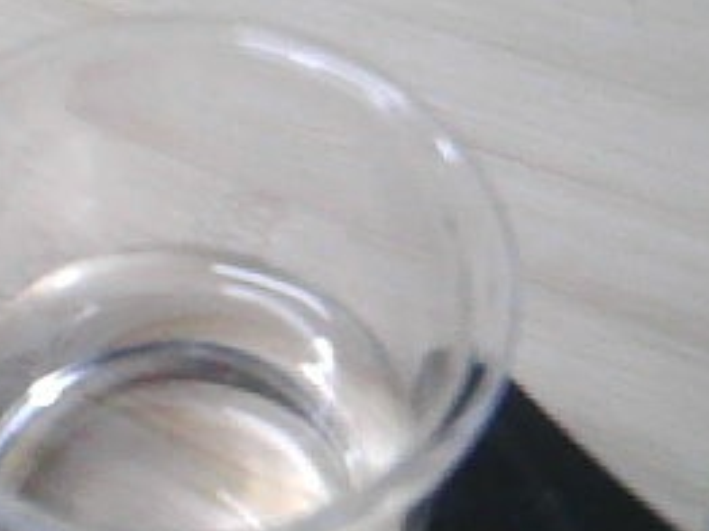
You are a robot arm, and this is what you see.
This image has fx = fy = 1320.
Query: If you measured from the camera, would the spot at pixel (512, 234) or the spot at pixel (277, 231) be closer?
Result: the spot at pixel (277, 231)
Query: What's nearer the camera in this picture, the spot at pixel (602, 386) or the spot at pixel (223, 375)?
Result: the spot at pixel (223, 375)
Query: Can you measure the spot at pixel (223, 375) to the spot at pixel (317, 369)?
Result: 0.9 centimetres
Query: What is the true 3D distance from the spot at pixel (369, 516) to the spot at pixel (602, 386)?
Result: 6.0 centimetres
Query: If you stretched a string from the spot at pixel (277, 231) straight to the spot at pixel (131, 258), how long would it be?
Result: 1.5 centimetres
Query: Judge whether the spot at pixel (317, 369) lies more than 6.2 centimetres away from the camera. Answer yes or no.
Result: yes
